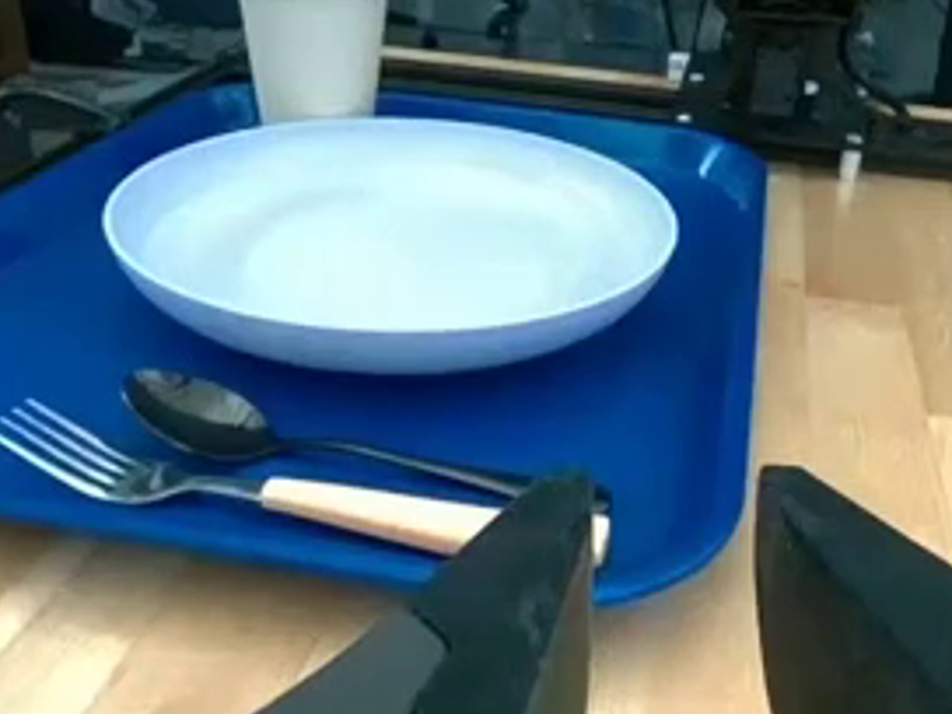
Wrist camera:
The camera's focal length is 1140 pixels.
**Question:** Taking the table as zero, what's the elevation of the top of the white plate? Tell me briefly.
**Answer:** Its top is 38 millimeters up.

